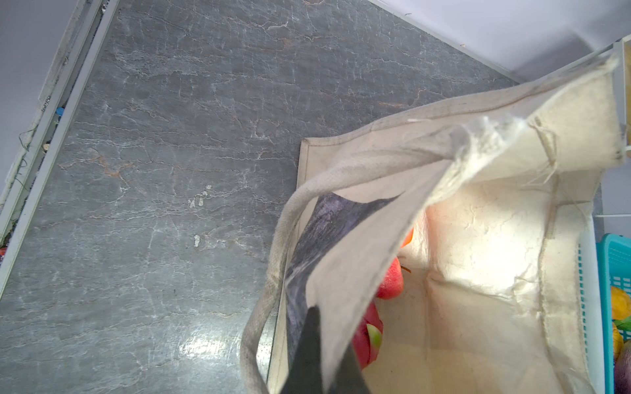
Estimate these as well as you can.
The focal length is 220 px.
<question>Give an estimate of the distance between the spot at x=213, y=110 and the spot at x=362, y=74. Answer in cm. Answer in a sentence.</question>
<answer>The spot at x=362, y=74 lies at a distance from the spot at x=213, y=110 of about 26.6 cm.</answer>
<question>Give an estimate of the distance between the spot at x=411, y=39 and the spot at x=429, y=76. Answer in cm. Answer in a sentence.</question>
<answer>The spot at x=429, y=76 lies at a distance from the spot at x=411, y=39 of about 8.0 cm.</answer>
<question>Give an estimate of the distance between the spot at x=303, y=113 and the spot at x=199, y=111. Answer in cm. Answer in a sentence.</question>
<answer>The spot at x=199, y=111 lies at a distance from the spot at x=303, y=113 of about 15.2 cm.</answer>
